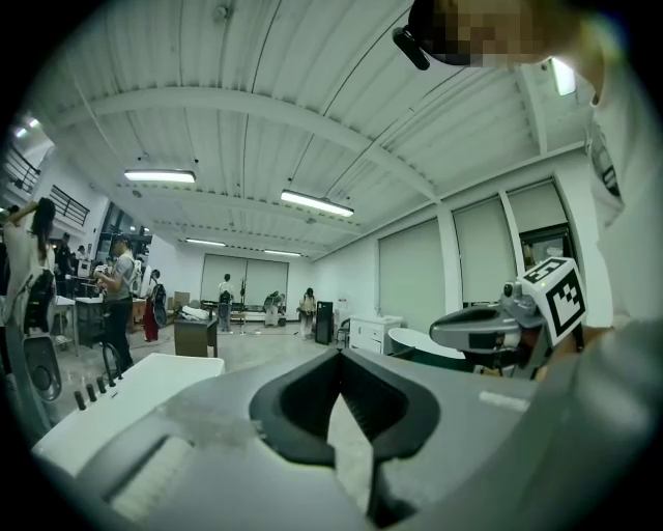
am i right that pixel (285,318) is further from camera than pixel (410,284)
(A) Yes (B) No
(A) Yes
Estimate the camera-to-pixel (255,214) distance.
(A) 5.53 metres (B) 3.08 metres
(B) 3.08 metres
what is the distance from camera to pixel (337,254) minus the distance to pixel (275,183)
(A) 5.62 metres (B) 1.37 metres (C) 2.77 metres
(C) 2.77 metres
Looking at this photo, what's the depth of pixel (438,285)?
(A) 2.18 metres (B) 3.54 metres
(A) 2.18 metres
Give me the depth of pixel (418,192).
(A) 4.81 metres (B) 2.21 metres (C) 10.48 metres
(B) 2.21 metres
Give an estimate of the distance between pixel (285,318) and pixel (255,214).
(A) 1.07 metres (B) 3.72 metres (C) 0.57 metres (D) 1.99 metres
(B) 3.72 metres
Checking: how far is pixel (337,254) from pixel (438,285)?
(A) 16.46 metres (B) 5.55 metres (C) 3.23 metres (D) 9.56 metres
(C) 3.23 metres
